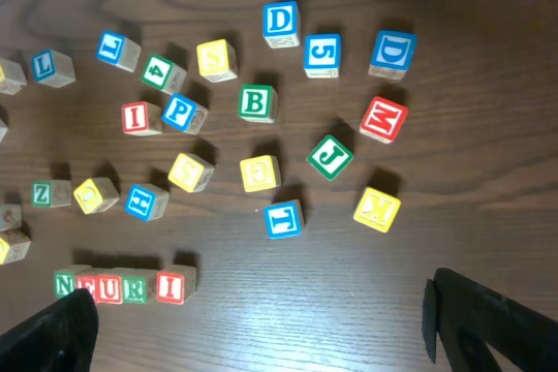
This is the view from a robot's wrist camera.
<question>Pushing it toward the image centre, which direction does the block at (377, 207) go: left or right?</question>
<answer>left</answer>
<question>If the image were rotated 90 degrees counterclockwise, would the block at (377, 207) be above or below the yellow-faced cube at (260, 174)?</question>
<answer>above</answer>
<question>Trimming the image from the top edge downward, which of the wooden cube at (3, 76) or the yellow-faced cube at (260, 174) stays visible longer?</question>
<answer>the yellow-faced cube</answer>
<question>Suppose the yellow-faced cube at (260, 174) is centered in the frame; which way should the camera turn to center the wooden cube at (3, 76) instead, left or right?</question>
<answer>left</answer>
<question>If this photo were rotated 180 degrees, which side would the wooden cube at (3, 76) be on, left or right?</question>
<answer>right</answer>
